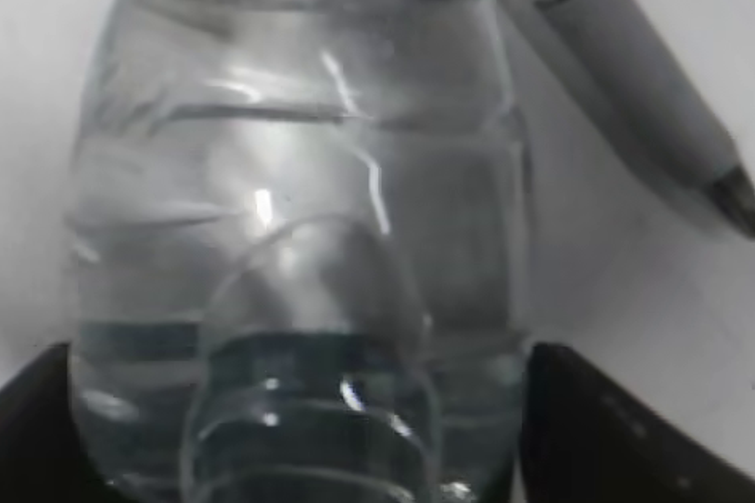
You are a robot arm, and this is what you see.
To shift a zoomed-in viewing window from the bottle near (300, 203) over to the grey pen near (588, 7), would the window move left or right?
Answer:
right
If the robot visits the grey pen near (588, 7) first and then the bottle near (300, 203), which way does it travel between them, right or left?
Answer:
left
